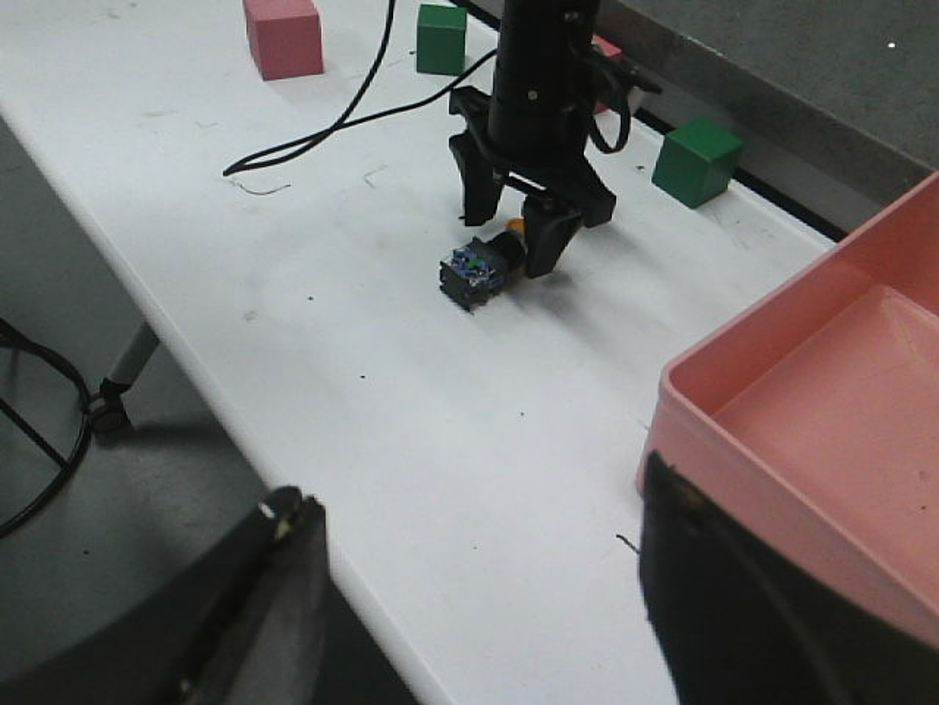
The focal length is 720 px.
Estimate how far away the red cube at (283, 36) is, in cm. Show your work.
True span ≈ 6.7 cm
Opposite edges: (249, 41), (321, 32)
Span in pixels = √((321 - 249)² + (41 - 32)²) = 73 px
Depth = focal length · true span / span in pixels = 720 · 6.7 / 73 = 66.1 cm
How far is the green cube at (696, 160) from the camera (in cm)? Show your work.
True span ≈ 6.8 cm
Opposite edges: (677, 199), (715, 124)
Span in pixels = √((715 - 677)² + (199 - 124)²) = 84 px
Depth = focal length · true span / span in pixels = 720 · 6.8 / 84 = 58.3 cm
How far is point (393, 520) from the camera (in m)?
0.41
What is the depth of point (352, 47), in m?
0.75
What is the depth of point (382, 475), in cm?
43.4
